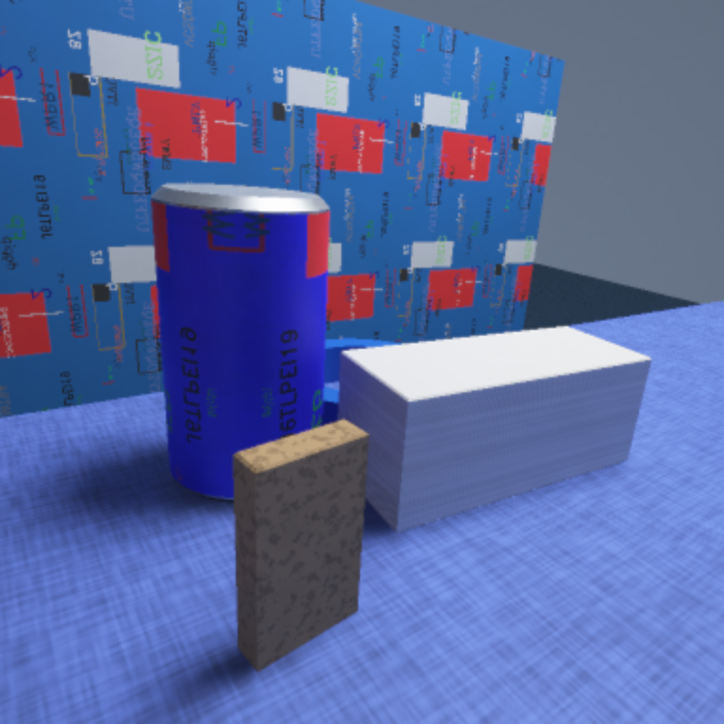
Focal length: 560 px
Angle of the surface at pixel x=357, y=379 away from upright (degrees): 0 degrees
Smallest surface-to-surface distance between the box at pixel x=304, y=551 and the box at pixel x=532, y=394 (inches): 1.5 inches
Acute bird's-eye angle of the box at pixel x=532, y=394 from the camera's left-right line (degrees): 27 degrees
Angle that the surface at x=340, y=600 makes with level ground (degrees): 90 degrees
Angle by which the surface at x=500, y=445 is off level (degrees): 90 degrees
